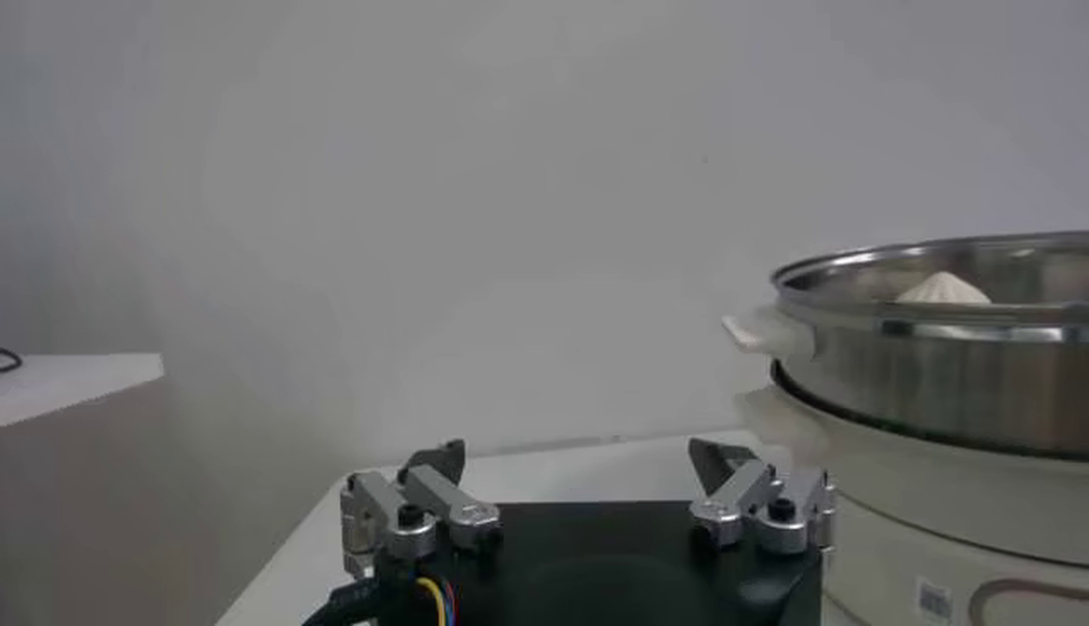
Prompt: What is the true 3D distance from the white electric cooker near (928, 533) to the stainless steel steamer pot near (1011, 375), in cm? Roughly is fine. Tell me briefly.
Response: Around 10 centimetres, point to point.

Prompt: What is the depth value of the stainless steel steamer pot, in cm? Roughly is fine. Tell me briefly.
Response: Around 25 centimetres.

